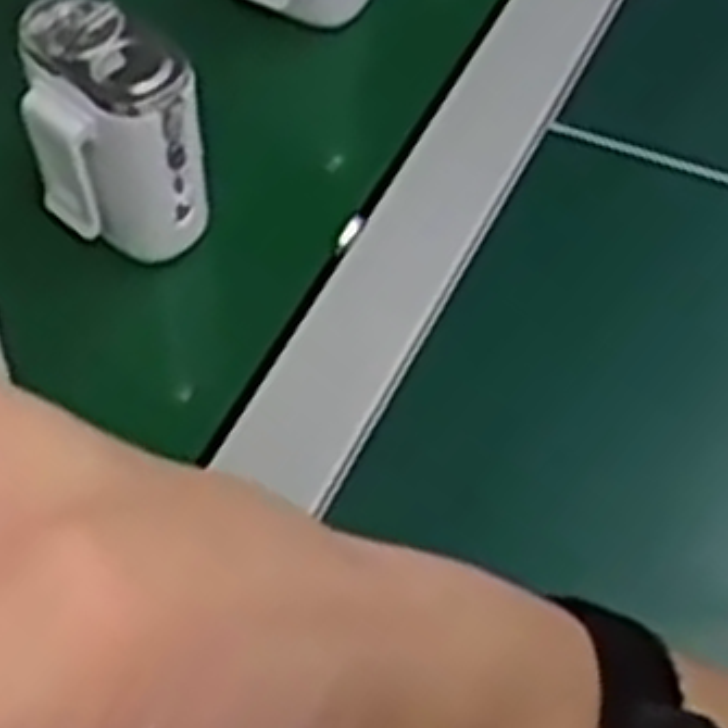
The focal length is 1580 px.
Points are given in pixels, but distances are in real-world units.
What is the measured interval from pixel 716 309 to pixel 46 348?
26.4cm

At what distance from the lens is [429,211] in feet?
2.954

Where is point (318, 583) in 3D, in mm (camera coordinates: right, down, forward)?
(-6, 28, 203)

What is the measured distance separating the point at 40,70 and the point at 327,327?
411 millimetres

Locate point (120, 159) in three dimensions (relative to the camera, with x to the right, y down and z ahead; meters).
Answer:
(-0.085, -0.071, 0.546)

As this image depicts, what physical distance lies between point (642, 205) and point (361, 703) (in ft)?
1.458

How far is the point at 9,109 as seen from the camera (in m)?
0.554

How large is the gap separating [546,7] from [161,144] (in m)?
0.341

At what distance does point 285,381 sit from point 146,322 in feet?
1.122

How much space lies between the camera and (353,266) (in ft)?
3.030

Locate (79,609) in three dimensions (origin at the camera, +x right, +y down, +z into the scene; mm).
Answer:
(-30, 26, 169)

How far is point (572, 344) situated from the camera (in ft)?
2.200

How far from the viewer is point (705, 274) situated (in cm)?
63.1

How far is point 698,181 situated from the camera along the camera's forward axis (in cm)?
61.1

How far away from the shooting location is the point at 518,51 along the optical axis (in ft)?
2.746

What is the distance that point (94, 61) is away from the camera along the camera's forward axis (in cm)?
54.2

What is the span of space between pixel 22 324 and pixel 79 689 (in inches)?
17.37

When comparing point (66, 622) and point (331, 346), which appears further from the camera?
point (331, 346)

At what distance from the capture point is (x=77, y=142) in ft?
1.776
